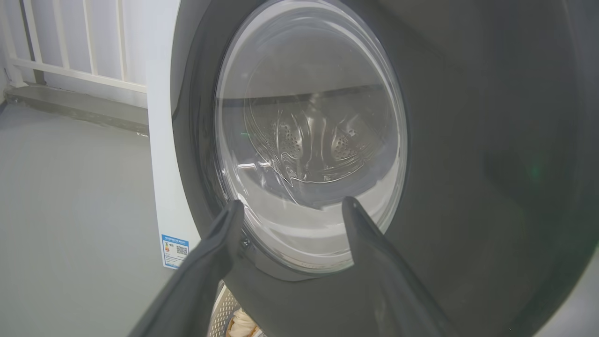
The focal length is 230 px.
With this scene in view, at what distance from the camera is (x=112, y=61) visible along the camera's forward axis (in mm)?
1120

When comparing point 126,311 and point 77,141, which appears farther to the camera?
point 77,141

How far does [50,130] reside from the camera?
3.492ft

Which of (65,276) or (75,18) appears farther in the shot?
(75,18)

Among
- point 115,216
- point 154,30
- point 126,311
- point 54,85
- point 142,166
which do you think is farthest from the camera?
point 54,85

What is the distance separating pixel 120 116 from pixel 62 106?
312 millimetres

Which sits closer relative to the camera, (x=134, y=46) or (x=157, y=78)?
(x=157, y=78)

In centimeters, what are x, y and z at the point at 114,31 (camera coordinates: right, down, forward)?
(-89.8, -72.6, 104.8)

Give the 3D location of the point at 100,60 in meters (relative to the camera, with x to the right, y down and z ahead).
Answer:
(-1.030, -0.620, 1.118)

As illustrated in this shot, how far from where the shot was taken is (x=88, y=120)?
1192 millimetres

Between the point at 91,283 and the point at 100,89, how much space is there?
1249mm

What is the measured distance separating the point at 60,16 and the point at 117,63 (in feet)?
1.062

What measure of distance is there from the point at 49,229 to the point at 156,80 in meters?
0.608

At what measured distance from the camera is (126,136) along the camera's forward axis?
1.201m

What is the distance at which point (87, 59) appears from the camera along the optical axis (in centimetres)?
111.3

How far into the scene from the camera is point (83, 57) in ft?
3.632

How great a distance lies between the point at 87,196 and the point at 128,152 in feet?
1.212

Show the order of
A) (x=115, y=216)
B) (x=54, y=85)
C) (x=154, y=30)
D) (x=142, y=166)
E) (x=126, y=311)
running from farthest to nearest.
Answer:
(x=54, y=85) → (x=142, y=166) → (x=115, y=216) → (x=126, y=311) → (x=154, y=30)

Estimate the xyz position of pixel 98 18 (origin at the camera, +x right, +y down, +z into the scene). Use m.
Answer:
(-0.965, -0.775, 1.020)

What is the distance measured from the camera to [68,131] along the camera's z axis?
3.578 feet

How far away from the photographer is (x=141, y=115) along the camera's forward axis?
1.271 metres

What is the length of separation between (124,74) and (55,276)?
107.4 cm

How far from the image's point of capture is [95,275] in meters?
0.534
